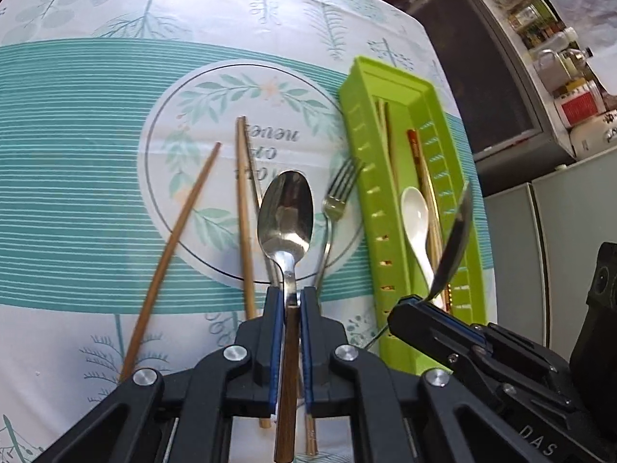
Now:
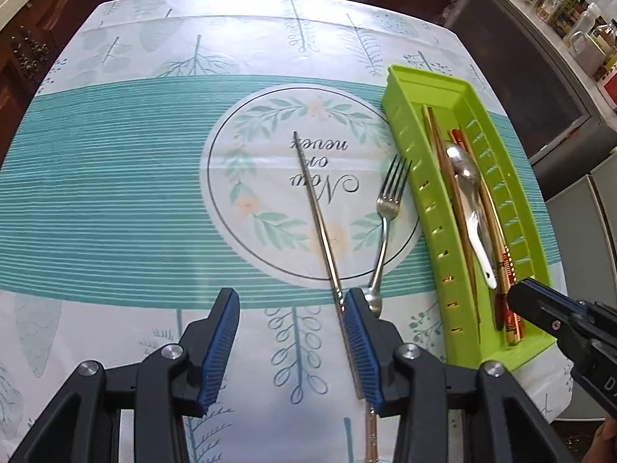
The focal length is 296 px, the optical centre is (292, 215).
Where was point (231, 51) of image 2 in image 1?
[186, 13]
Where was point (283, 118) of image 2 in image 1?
[233, 99]
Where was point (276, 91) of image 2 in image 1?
[229, 66]
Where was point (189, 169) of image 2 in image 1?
[127, 152]
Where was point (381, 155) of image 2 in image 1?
[332, 149]
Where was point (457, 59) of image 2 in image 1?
[421, 53]
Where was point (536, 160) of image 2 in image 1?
[479, 158]
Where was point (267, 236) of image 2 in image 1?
[207, 234]
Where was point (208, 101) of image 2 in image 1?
[153, 71]
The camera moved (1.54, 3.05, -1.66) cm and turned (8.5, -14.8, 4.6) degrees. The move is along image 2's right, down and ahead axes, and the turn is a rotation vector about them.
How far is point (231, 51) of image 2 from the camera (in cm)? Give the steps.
Match in image 1: (186, 13)
Lens distortion: too large to triangulate
Depth ≈ 29.9 cm
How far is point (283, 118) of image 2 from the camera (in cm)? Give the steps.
Match in image 1: (233, 99)
Lens distortion: too large to triangulate
Depth ≈ 26.7 cm
